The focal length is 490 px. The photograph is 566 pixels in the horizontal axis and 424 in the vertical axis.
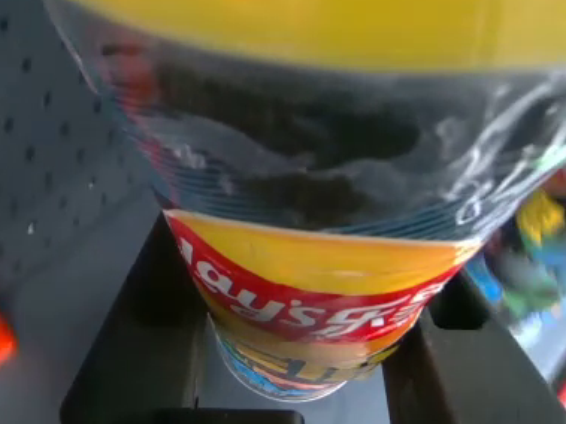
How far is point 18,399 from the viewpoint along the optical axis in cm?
28.5

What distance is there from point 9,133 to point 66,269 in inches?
4.41

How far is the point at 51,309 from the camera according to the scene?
316 mm

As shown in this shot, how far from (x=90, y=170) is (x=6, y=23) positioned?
0.111 metres

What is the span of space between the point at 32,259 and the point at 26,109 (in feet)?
0.369

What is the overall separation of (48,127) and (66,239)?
0.305ft

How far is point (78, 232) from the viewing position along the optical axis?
1.115 ft

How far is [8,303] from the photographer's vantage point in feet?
1.041

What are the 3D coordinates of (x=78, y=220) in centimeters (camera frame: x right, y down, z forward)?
(-14.3, 0.5, 33.4)

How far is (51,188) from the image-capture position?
299 mm

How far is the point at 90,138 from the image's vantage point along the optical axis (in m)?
0.301

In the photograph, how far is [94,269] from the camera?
0.333 metres

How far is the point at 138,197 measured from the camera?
36.4cm

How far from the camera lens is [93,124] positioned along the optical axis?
0.296 m

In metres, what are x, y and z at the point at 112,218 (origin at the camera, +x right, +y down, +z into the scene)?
(-0.125, 0.005, 0.354)

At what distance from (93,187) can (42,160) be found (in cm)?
4.9

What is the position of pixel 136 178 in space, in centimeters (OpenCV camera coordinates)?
(-10.8, -2.5, 35.7)
